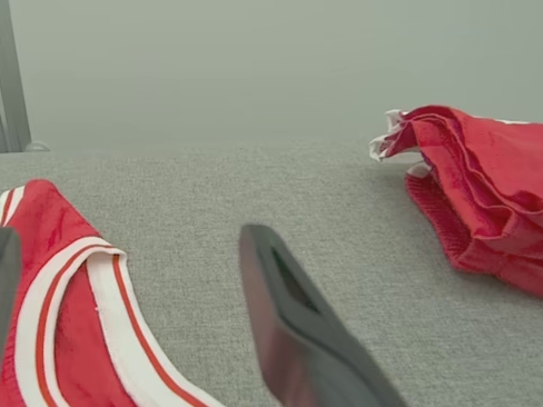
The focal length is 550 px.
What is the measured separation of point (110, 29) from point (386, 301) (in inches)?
20.62

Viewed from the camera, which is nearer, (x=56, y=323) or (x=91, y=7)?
(x=56, y=323)

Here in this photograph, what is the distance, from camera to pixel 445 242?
1.096 ft

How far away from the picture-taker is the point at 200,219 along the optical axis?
0.340 meters

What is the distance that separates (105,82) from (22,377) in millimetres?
554

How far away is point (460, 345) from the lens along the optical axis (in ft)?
0.903

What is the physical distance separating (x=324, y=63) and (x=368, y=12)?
0.256 feet

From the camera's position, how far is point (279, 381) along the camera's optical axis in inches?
3.57

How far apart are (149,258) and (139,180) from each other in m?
0.098

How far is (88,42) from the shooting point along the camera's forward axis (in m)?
0.669

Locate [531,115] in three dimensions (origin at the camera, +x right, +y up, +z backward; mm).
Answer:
(340, 121, -866)

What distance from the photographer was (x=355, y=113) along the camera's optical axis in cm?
80.6

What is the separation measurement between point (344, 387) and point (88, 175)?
1.121ft

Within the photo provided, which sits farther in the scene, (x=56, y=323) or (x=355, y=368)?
(x=56, y=323)

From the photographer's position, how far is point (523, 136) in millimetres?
390

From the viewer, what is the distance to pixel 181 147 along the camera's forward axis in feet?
1.446

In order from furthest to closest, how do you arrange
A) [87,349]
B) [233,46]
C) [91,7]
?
[233,46] → [91,7] → [87,349]

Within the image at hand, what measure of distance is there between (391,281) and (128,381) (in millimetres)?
148

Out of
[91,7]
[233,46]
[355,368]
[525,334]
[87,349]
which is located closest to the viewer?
[355,368]

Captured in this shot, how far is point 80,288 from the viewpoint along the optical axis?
255 millimetres

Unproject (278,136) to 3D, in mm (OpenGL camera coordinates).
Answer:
(8, 94, -797)

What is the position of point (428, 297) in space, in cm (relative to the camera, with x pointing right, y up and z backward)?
(7.3, -4.6, -30.1)
